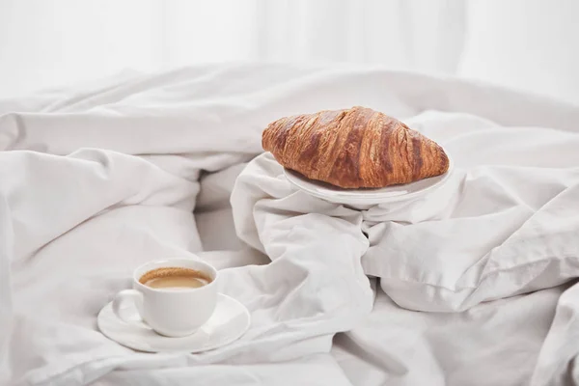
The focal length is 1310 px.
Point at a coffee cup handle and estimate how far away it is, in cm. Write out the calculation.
Location: (124, 298)
Edges: (116, 315), (138, 291)
Apparent size = √((138 - 116)² + (315 - 291)²) = 33 px
True size ≈ 2.5 cm
Distance = focal length · true size / apparent size = 1310 · 2.5 / 33 = 99.2 cm
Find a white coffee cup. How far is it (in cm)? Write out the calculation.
Location: (171, 301)
Edges: (113, 304), (216, 296)
Apparent size = √((216 - 113)² + (304 - 296)²) = 103 px
True size ≈ 8.0 cm
Distance = focal length · true size / apparent size = 1310 · 8.0 / 103 = 101.7 cm
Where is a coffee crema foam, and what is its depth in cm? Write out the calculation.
Location: (175, 278)
Edges: (139, 279), (211, 279)
Apparent size = 211 - 139 = 72 px
True size ≈ 5.8 cm
Distance = focal length · true size / apparent size = 1310 · 5.8 / 72 = 105.5 cm
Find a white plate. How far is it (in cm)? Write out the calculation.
Location: (367, 194)
Edges: (295, 186), (442, 184)
Apparent size = √((442 - 295)² + (186 - 184)²) = 147 px
True size ≈ 12.5 cm
Distance = focal length · true size / apparent size = 1310 · 12.5 / 147 = 111.4 cm
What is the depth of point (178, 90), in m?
1.46
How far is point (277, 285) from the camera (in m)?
1.10
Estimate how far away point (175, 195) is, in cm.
130.7
